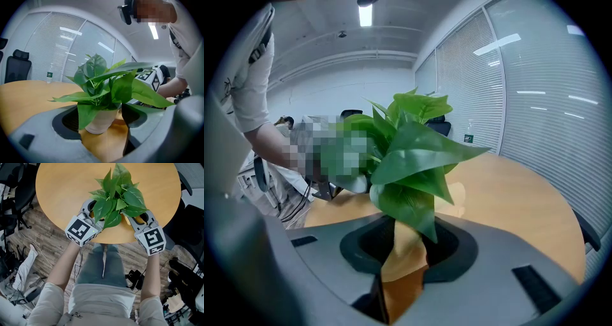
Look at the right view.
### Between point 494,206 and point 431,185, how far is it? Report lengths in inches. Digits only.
8.6

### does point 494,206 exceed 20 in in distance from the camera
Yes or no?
no

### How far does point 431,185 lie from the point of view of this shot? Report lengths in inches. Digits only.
3.1

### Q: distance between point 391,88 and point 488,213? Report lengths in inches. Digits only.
119.7

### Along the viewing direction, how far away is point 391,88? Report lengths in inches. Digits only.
87.4

